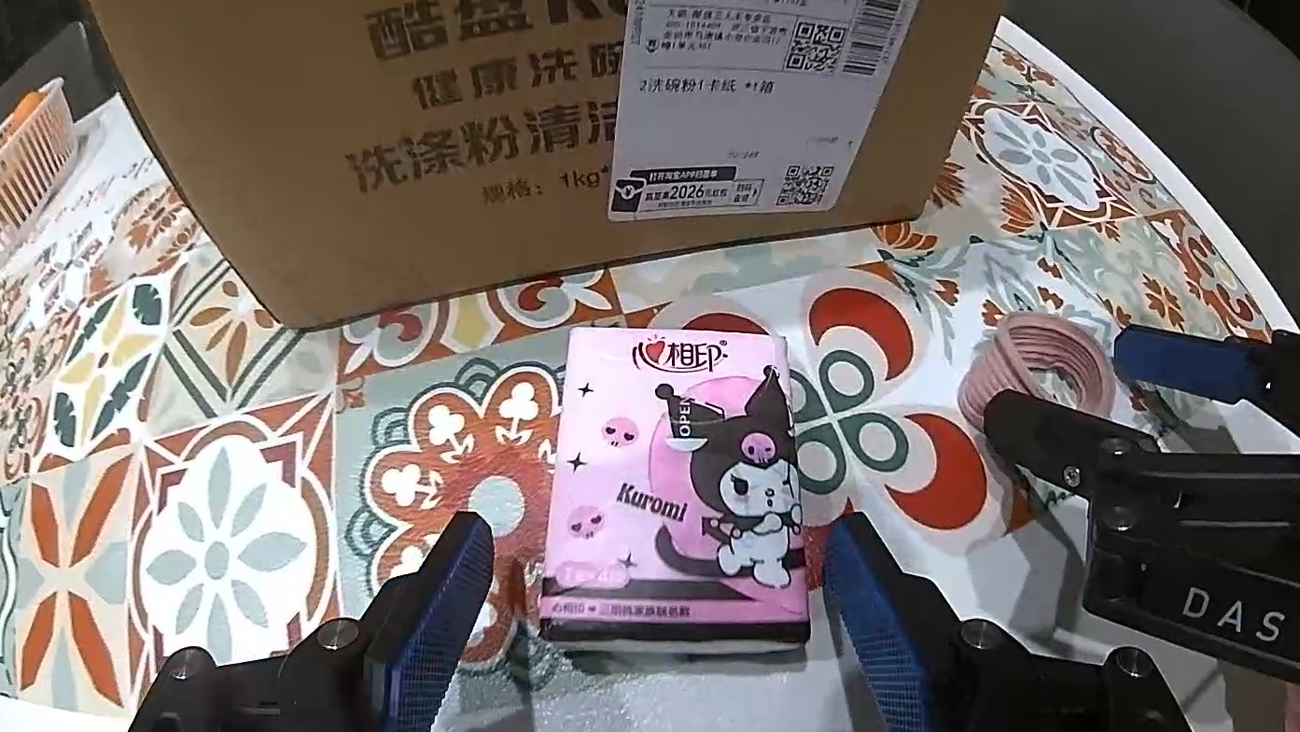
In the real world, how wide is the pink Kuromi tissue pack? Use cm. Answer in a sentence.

I'd put it at 4.9 cm.

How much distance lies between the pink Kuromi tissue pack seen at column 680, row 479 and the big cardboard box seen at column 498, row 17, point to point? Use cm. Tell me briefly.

Around 10.0 cm.

